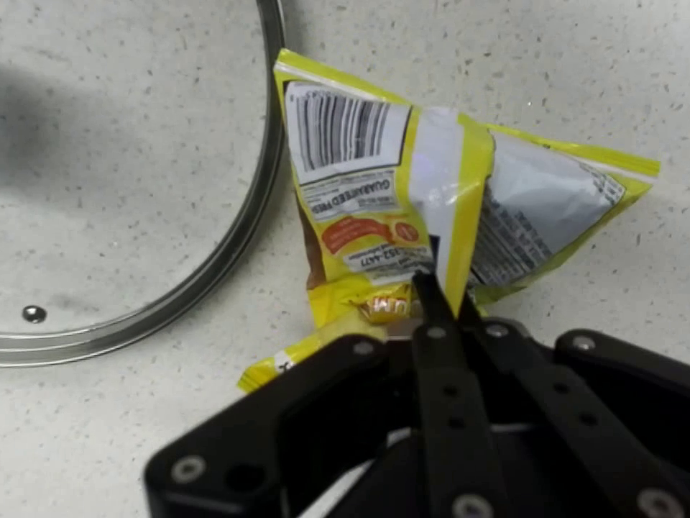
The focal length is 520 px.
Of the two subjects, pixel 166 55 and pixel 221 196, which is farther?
pixel 221 196

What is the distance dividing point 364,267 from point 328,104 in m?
0.053

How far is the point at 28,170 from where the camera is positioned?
0.230 meters

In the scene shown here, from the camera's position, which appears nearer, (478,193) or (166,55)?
(478,193)

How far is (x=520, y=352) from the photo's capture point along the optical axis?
11.6 centimetres

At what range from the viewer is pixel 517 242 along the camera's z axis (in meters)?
0.156

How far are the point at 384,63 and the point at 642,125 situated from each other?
11.8cm

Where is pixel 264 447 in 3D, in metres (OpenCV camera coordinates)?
(-0.014, 0.032, 0.090)

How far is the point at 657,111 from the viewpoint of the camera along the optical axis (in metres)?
0.229

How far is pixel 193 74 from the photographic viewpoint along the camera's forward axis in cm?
21.4

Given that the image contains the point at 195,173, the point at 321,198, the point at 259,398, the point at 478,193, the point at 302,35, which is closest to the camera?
the point at 259,398

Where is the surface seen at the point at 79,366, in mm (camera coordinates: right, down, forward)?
(-141, 57, 279)

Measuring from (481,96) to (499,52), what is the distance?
1.8 cm

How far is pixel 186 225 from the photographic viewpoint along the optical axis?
244 millimetres

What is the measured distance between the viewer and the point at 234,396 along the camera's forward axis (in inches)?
11.49

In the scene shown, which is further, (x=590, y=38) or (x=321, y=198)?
(x=590, y=38)

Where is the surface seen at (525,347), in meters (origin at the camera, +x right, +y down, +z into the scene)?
(0.040, 0.020, 0.119)

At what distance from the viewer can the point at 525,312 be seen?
0.898ft

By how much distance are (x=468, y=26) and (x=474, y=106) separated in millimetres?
32

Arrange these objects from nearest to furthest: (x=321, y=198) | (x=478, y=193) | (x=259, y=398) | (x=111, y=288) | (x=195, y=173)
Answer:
1. (x=259, y=398)
2. (x=478, y=193)
3. (x=321, y=198)
4. (x=195, y=173)
5. (x=111, y=288)

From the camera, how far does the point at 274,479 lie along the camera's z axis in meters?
0.084
